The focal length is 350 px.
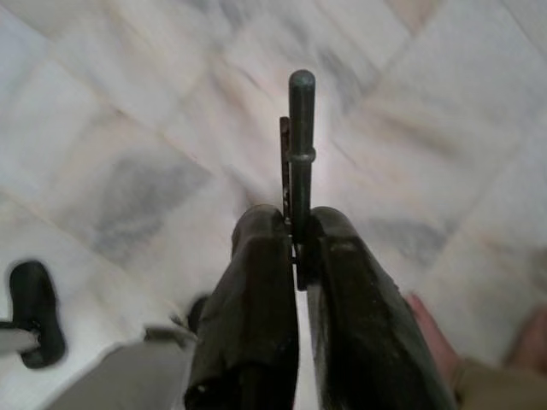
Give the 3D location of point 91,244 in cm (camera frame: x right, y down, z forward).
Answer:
(-34.1, 7.8, 63.0)

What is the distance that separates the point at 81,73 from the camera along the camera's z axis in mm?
652

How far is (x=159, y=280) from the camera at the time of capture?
0.64m

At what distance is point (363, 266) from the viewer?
6.7 centimetres

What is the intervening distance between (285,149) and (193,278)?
1.972 ft

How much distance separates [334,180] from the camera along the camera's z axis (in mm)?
698

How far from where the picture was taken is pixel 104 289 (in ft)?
2.05

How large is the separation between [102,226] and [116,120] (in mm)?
205

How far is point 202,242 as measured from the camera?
0.66m

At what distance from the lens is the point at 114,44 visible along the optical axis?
664 millimetres

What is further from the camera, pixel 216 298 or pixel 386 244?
pixel 386 244

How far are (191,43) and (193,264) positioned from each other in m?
0.44

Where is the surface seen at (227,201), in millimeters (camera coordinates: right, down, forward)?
(-94, -2, 667)

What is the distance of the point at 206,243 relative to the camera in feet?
2.15

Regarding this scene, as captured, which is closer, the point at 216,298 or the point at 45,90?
the point at 216,298

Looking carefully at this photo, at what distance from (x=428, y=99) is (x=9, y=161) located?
2.760 feet

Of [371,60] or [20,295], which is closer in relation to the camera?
[20,295]

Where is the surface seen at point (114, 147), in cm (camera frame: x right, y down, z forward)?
(-30.7, -10.5, 64.9)

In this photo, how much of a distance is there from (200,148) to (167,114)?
9.2cm

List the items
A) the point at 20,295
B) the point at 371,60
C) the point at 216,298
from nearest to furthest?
1. the point at 216,298
2. the point at 20,295
3. the point at 371,60

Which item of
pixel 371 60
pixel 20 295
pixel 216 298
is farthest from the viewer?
pixel 371 60

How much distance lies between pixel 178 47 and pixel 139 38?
0.248ft

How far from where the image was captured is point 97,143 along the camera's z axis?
0.65 m
